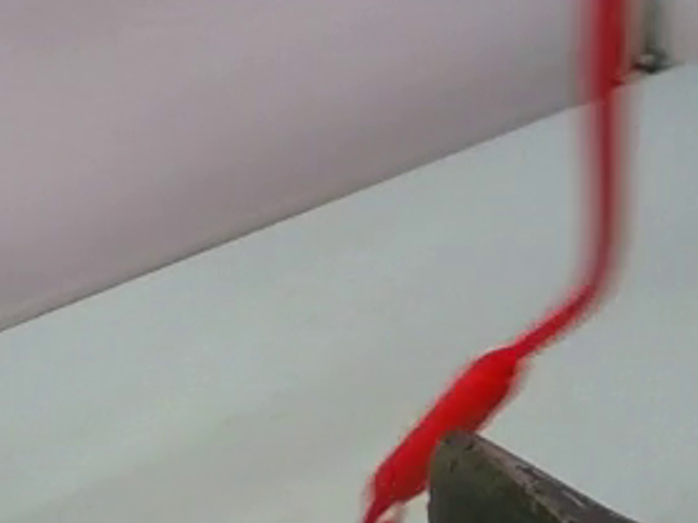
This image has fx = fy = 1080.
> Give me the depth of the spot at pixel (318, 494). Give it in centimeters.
59.4cm.
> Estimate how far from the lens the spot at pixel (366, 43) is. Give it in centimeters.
85.3cm.
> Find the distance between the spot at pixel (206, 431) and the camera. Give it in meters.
0.640m.
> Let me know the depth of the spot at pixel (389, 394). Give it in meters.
0.651m.
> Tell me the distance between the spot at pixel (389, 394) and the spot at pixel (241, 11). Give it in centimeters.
31.2cm.
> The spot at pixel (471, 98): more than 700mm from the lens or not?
Yes.
